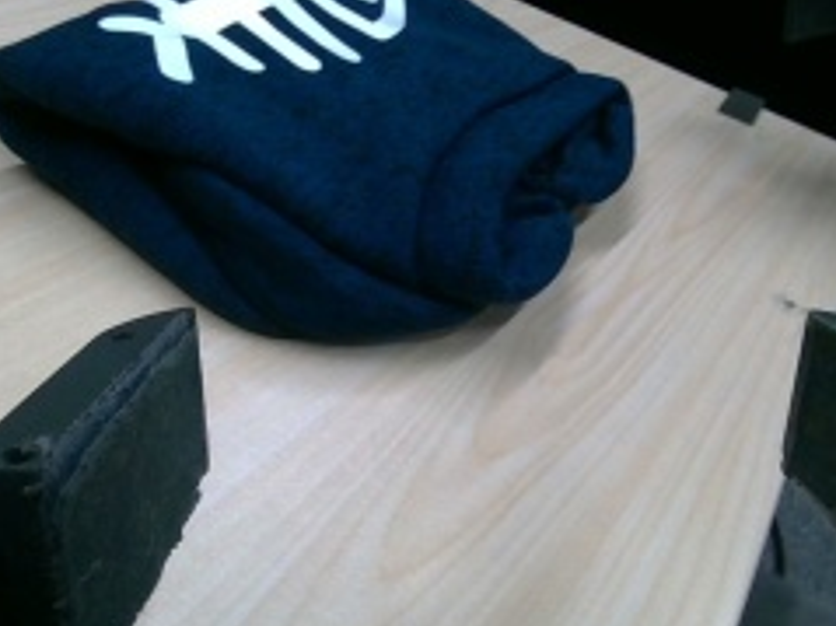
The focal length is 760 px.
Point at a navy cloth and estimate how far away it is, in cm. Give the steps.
Location: (320, 138)
Opposite edges: (94, 11), (551, 275)
Size in the image = √((551 − 94)² + (275 − 11)²) = 528 px
Physical size ≈ 16.0 cm
Depth = focal length × physical size ÷ size in the image = 760 × 16.0 ÷ 528 = 23.0 cm
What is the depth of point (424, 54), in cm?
28.6
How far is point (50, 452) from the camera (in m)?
0.06
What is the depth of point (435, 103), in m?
0.26
